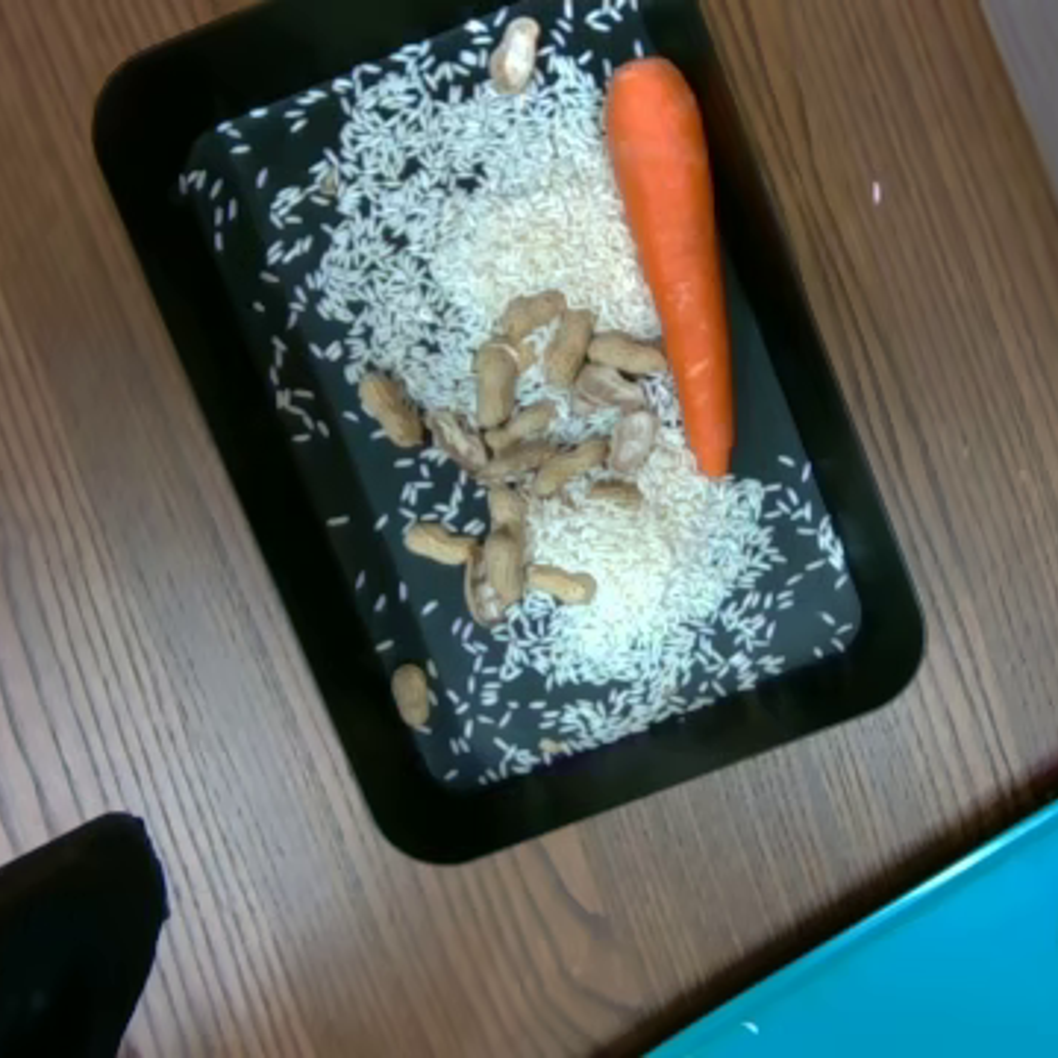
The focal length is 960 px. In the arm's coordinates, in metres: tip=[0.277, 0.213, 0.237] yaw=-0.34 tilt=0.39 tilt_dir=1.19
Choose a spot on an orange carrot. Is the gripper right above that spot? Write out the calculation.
Orange carrot: pixel (656, 133)
Going straight down, the gripper lands at: (601, 583)
Error right in the picture ≈ 0.015 m
Error up in the picture ≈ 0.143 m
Picture right, in the arm's axes = (cos(yaw), sin(yaw)) = (cos(-0.34), sin(-0.34)) = (0.943, -0.333)
Picture up, in the arm's axes = (-sin(yaw), cos(yaw)) = (0.333, 0.943)
Move = error right × picture right + error up × picture up = 0.015 × (0.943, -0.333) + 0.143 × (0.333, 0.943) = (0.062, 0.130) m
New position = tip + move = (0.277, 0.213) + (0.062, 0.130) = (0.339, 0.343) m
Length of the move = √(0.062² + 0.130²) = 0.144 m
Lined up (within 0.02 m)? 0.144 ≥ 0.02, so no
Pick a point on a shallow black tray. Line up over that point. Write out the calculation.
Shallow black tray: pixel (265, 54)
Going straight down, the gripper lands at: (601, 583)
Error right in the picture ≈ -0.109 m
Error up in the picture ≈ 0.171 m
Picture right, in the arm's axes = (cos(yaw), sin(yaw)) = (cos(-0.34), sin(-0.34)) = (0.943, -0.333)
Picture up, in the arm's axes = (-sin(yaw), cos(yaw)) = (0.333, 0.943)
Move = error right × picture right + error up × picture up = -0.109 × (0.943, -0.333) + 0.171 × (0.333, 0.943) = (-0.046, 0.198) m
New position = tip + move = (0.277, 0.213) + (-0.046, 0.198) = (0.231, 0.411) m
Length of the move = √((-0.046)² + 0.198²) = 0.203 m
Lined up already (within 0.02 m)? 0.203 ≥ 0.02, so no
